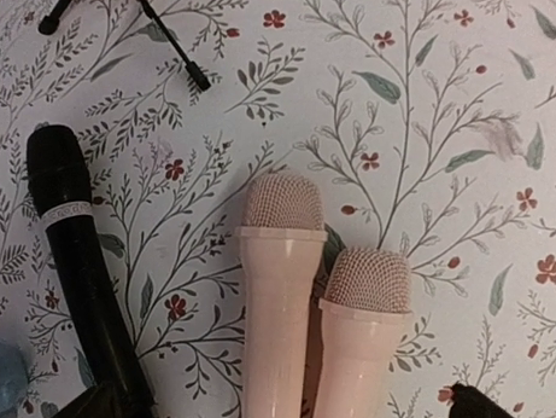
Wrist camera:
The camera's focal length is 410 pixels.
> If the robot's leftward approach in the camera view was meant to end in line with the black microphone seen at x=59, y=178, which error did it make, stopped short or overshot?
Stopped short.
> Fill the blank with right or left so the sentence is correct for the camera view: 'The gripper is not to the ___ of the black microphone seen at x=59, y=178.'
Left.
